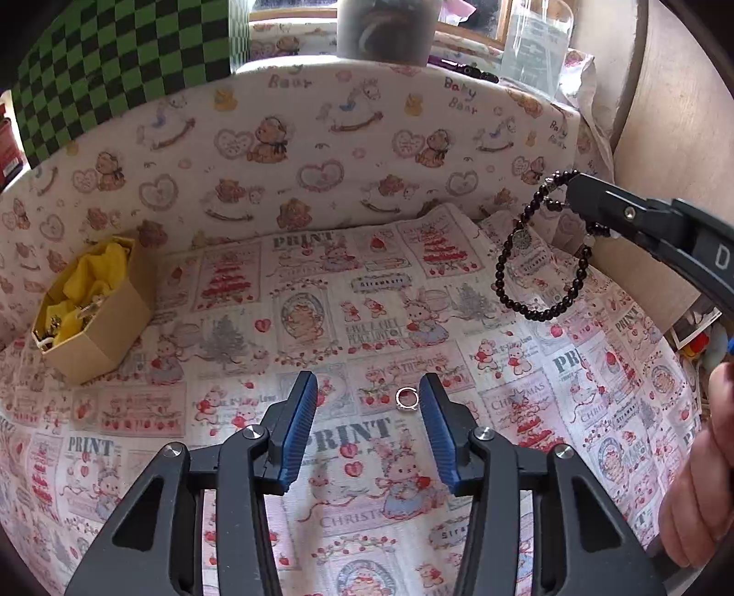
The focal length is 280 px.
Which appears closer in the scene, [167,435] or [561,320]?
[167,435]

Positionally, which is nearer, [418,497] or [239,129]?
[418,497]

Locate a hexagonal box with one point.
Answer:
(99, 321)

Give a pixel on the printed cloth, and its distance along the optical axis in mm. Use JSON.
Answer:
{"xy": [321, 294], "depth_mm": 193}

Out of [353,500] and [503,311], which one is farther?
[503,311]

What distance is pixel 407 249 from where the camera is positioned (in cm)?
23.1

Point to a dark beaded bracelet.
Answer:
(542, 257)

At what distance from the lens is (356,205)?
0.770ft

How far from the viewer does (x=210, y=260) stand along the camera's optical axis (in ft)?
0.69

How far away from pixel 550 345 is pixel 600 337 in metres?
0.08

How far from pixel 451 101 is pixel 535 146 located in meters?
0.12

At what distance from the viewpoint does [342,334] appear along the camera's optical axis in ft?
0.57

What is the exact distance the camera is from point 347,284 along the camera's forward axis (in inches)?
7.86

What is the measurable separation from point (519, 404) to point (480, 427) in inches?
3.98

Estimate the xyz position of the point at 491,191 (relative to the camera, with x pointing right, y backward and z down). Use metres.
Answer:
(0.131, -0.254, -0.118)

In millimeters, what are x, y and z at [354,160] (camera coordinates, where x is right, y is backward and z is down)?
(-8, -198, -113)

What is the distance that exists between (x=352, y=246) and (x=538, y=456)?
202 millimetres

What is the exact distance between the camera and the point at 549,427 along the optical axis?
0.14 meters

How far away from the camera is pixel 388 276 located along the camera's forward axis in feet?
0.68

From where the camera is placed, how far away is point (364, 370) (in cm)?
16.2
